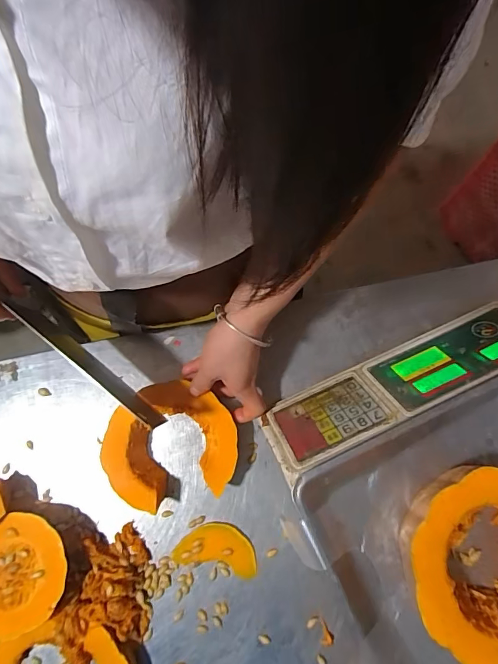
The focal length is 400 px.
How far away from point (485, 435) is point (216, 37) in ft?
1.24

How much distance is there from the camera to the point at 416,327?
19.85 inches

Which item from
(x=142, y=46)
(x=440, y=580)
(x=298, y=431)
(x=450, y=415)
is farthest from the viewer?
(x=298, y=431)

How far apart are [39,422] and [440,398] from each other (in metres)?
0.45

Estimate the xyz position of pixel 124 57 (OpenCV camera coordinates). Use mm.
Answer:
(-47, -104, 156)

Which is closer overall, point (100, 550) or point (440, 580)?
point (440, 580)

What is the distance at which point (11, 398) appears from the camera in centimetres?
47.9

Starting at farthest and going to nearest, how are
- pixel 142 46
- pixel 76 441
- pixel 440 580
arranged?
1. pixel 76 441
2. pixel 440 580
3. pixel 142 46

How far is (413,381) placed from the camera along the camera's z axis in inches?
16.98

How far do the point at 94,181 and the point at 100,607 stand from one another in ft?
1.39

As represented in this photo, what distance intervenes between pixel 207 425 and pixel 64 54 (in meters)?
0.36

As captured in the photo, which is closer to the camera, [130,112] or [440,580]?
[130,112]

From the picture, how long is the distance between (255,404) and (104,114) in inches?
12.60

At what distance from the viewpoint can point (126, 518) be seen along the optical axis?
1.471 ft

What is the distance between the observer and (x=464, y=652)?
11.68 inches

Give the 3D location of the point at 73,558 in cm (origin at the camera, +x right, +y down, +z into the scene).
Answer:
(-18.6, 24.1, 42.7)

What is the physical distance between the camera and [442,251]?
1423 mm

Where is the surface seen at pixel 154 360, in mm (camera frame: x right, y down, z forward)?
(-116, 36, 498)

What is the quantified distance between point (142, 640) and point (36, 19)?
0.52m

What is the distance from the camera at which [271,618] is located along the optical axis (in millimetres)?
433

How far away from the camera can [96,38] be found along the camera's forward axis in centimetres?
15.2

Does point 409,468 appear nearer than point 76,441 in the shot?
Yes

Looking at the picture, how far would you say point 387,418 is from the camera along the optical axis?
0.40m
